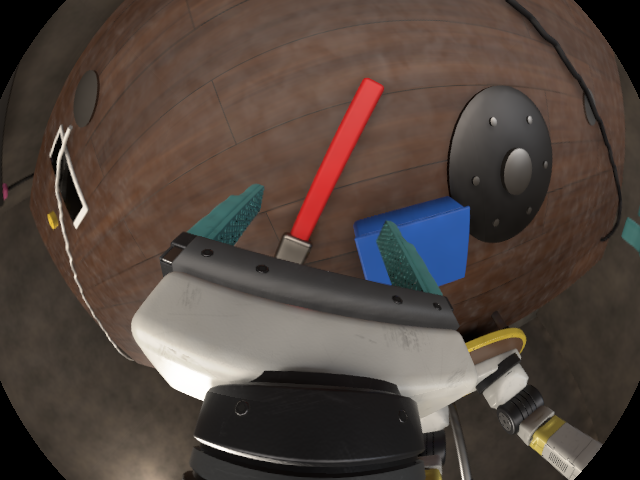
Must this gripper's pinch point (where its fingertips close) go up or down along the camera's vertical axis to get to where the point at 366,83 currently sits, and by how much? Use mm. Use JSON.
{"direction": "up", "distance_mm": 188}

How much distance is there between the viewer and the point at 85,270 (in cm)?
47.1

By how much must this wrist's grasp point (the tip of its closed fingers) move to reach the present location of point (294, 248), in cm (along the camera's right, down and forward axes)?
(-4.5, 3.7, 16.3)

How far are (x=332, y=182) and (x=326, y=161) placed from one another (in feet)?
0.106

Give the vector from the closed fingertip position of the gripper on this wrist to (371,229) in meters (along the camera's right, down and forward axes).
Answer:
(0.071, 0.008, 0.112)

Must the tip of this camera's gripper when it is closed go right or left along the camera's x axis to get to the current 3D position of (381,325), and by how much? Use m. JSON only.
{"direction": "right", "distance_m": 0.016}

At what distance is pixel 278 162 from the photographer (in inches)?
11.75

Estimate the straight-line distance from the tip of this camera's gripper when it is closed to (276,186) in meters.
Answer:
0.163

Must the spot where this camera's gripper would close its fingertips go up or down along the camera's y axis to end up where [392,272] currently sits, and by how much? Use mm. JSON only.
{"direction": "down", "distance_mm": 46}

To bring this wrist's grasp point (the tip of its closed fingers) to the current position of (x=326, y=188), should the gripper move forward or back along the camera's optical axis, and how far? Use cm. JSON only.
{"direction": "forward", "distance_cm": 11.8}

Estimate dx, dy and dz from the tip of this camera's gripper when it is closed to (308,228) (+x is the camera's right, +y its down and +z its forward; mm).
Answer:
(-21, 4, 152)

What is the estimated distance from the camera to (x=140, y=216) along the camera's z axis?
1.141 ft

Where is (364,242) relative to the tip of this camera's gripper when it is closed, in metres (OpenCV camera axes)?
(0.059, 0.026, 0.104)

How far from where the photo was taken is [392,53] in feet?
0.676

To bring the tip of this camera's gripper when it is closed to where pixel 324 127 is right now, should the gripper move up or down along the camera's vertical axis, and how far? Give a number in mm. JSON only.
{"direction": "up", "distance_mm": 138}

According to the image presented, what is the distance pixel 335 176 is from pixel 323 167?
22mm

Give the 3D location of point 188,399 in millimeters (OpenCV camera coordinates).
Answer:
(-1793, 2175, 1885)

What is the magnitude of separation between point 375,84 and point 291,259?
305 mm

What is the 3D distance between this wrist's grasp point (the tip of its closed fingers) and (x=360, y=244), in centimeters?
12.2

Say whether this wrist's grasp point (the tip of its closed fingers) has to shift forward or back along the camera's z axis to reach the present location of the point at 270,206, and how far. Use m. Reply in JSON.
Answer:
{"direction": "forward", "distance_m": 0.150}
